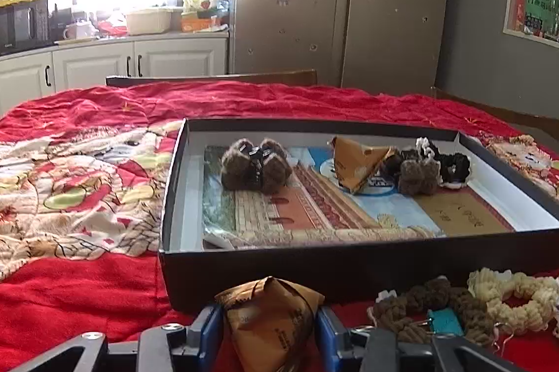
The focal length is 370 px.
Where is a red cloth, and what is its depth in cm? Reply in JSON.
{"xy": [25, 304], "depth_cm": 17.9}
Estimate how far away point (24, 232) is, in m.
0.241
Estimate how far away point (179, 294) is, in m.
0.183
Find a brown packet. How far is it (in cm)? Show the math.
Location: (272, 334)
Opposite edges: (235, 351), (314, 323)
Apparent size = sqrt((314 - 235)^2 + (351 - 323)^2) = 84 px
True size ≈ 3.2 cm
Depth = focal length * true size / apparent size = 370 * 3.2 / 84 = 14.1 cm
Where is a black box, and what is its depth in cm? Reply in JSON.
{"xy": [371, 265], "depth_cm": 19.0}
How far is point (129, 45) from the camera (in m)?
1.555
